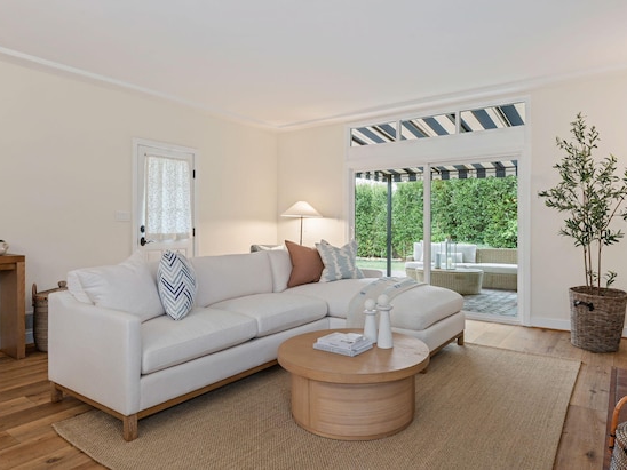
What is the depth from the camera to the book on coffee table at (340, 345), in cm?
250.2
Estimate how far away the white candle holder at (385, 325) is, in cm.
255.7
